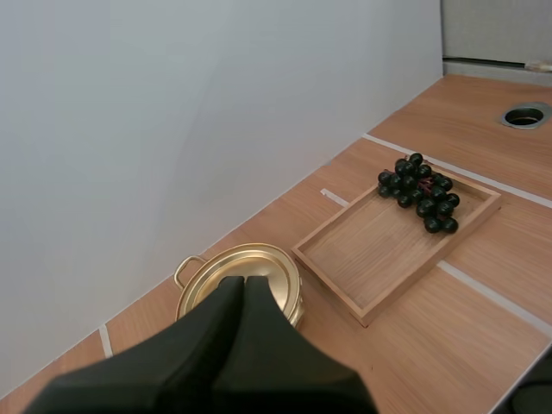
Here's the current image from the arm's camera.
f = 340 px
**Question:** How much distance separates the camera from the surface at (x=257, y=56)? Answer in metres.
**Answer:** 0.51

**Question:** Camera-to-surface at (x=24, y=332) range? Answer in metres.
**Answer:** 0.49

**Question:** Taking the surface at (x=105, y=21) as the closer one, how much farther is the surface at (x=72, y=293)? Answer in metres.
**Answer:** 0.12

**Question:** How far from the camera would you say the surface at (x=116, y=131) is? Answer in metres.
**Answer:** 0.44

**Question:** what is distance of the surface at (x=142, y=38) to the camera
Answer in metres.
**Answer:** 0.41

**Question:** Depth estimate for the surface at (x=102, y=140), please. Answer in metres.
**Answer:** 0.44

